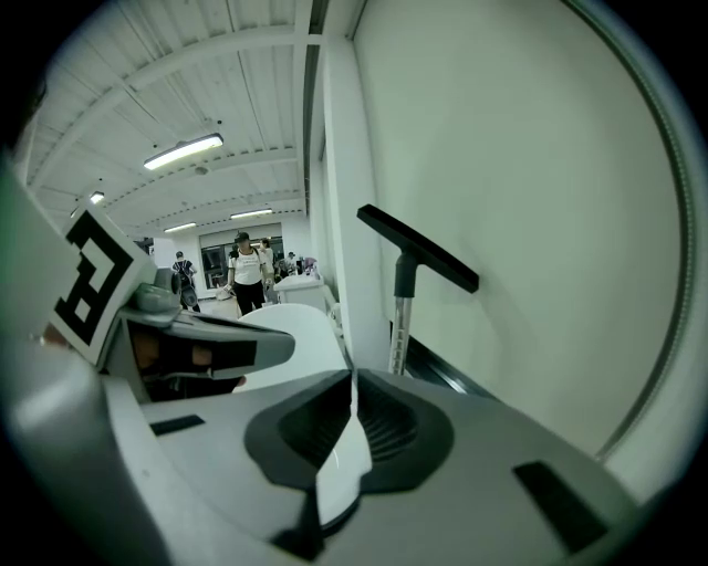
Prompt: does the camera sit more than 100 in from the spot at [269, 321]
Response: no

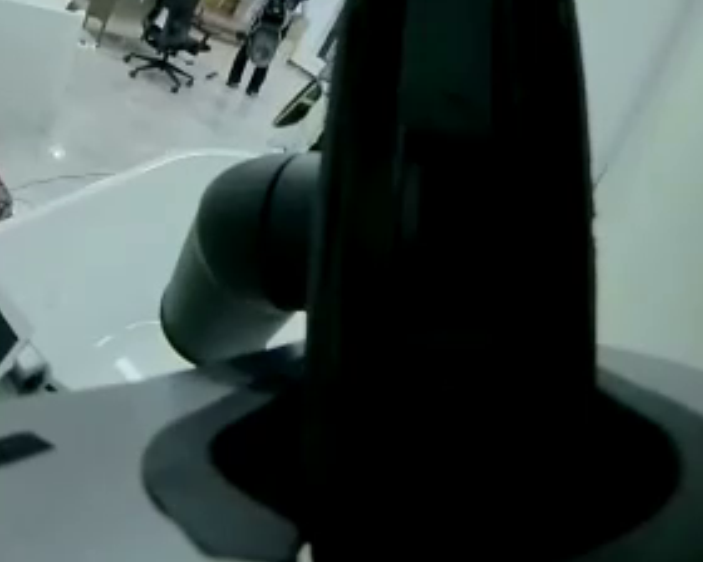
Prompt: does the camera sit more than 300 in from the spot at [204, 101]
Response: no

